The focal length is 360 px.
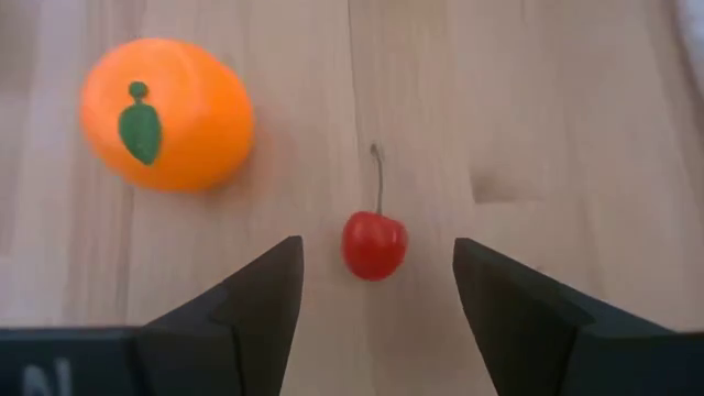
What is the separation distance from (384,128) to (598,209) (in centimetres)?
9.6

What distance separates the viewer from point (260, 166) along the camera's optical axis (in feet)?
0.49

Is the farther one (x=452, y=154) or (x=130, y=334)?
(x=452, y=154)

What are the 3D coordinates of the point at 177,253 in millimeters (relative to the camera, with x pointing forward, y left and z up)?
(140, 69, -24)

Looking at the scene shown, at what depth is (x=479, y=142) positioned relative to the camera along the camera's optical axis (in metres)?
0.15

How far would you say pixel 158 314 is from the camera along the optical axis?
0.14 meters

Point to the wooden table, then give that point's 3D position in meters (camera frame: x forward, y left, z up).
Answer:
[550, 110], at (0.156, -0.088, 0.037)

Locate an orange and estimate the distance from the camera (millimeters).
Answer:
[167,114], 107 millimeters

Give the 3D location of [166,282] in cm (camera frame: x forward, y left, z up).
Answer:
(13.8, 7.2, -3.4)

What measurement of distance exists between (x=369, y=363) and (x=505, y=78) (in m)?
0.13

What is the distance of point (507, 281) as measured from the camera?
0.08 m

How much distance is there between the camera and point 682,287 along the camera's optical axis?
0.462 ft

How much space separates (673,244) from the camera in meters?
0.14

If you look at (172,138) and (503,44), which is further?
(503,44)

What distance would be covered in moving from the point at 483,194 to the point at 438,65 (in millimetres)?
61

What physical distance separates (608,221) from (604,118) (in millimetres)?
46

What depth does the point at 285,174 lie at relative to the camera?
14.8 cm

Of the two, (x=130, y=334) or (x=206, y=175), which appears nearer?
(x=130, y=334)

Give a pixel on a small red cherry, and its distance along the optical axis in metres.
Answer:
(374, 244), 0.126 metres

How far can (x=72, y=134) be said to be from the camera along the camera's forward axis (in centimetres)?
15.0
